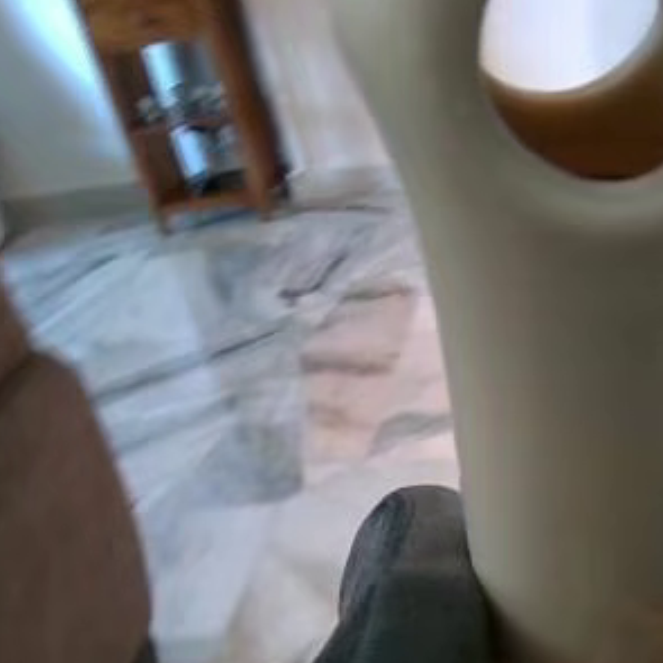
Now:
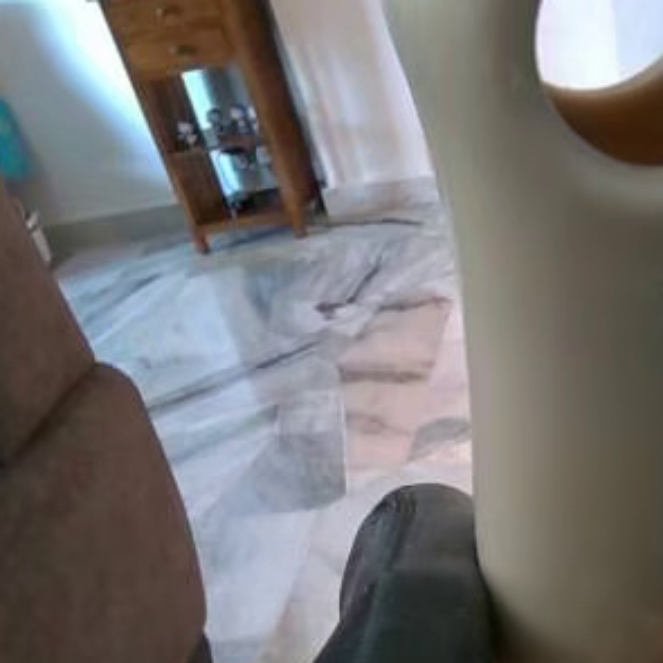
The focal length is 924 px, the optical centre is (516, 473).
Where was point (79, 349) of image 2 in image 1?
[16, 337]
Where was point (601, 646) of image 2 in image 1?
on the gripper
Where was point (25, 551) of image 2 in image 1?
out of view
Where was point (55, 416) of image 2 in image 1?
out of view
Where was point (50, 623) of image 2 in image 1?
out of view
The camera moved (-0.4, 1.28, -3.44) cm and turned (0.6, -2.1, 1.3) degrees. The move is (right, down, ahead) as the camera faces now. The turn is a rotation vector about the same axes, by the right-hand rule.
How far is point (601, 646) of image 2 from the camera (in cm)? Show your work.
In image 1: it moves with the camera, so can't triangulate
Depth by eye ≈ 7.4 cm
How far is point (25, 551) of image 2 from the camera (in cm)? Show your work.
In image 1: out of view, so can't triangulate
Depth by eye ≈ 83.6 cm
